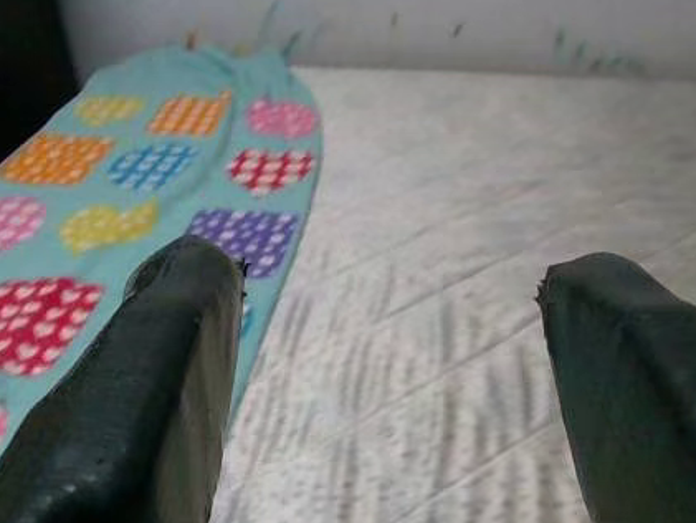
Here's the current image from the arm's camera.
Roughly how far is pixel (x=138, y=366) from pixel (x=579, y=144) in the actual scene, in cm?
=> 103.0 cm
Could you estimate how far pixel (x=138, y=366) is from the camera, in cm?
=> 6.6 cm
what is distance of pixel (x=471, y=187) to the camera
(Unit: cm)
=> 91.5 cm
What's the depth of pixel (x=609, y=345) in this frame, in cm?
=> 8.1 cm
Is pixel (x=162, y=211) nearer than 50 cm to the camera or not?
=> no
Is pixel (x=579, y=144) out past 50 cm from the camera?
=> yes
